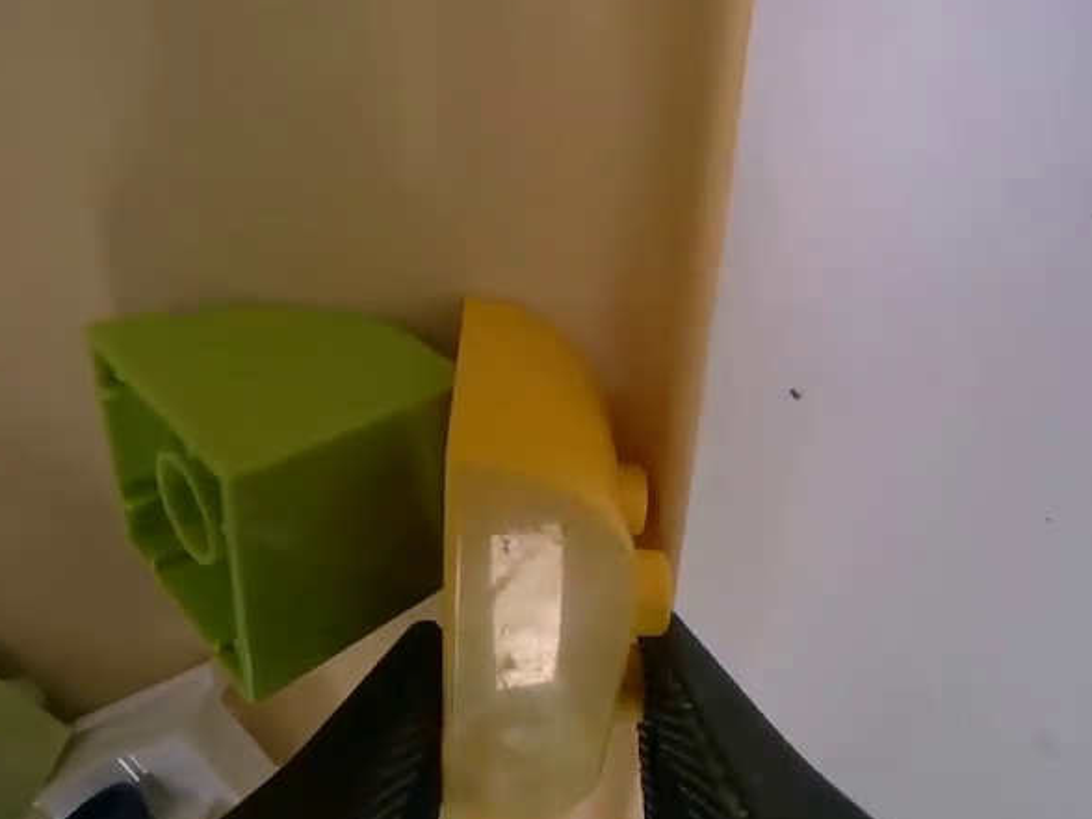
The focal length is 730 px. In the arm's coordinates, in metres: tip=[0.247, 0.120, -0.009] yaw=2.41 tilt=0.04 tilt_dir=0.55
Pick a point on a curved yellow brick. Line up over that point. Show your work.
Curved yellow brick: pixel (526, 593)
Where the gripper would land: (545, 656)
Error right in the picture ≈ -0.001 m
Error up in the picture ≈ 0.027 m
Picture right, in the arm's axes = (cos(yaw), sin(yaw)) = (cos(2.41), sin(2.41)) = (-0.744, 0.668)
Picture up, in the arm's axes = (-sin(yaw), cos(yaw)) = (-0.668, -0.744)
Move = error right * picture right + error up * picture up = -0.001 * (-0.744, 0.668) + 0.027 * (-0.668, -0.744) = (-0.017, -0.021) m
New position = tip + move = (0.247, 0.120) + (-0.017, -0.021) = (0.230, 0.099) m
Distance to move = sqrt((-0.017)^2 + (-0.021)^2) = 0.027 m
Lined up before moving (within 0.02 m)? 0.027 >= 0.02, so no
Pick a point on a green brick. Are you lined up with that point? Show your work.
Green brick: pixel (333, 480)
Where the gripper would land: (545, 656)
Error right in the picture ≈ -0.019 m
Error up in the picture ≈ 0.035 m
Picture right, in the arm's axes = (cos(yaw), sin(yaw)) = (cos(2.41), sin(2.41)) = (-0.744, 0.668)
Picture up, in the arm's axes = (-sin(yaw), cos(yaw)) = (-0.668, -0.744)
Move = error right * picture right + error up * picture up = -0.019 * (-0.744, 0.668) + 0.035 * (-0.668, -0.744) = (-0.009, -0.039) m
New position = tip + move = (0.247, 0.120) + (-0.009, -0.039) = (0.238, 0.081) m
Distance to move = sqrt((-0.009)^2 + (-0.039)^2) = 0.040 m
Lined up (within 0.02 m)? 0.040 >= 0.02, so no
